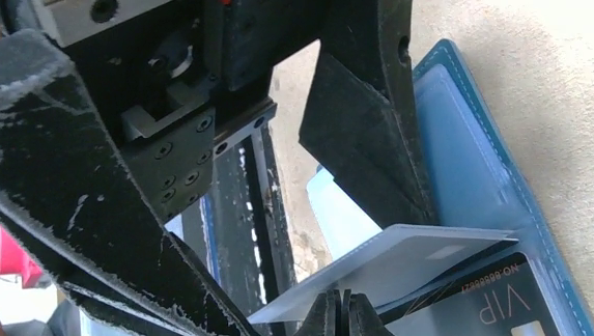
Estimate depth: the spot at x=163, y=109. Tell me briefly.
The spot at x=163, y=109 sits about 5.3 inches away.
Tell which is farther away: the spot at x=280, y=146 or the spot at x=479, y=330. Tell me briefly.
That's the spot at x=280, y=146.
Identify whichever of the spot at x=434, y=127 and the spot at x=29, y=129 lies farther from the camera. Tell me briefly.
Looks like the spot at x=434, y=127.
What's the range from the camera to the spot at x=228, y=252? Tell me briefly.
It's about 13.1 inches away.
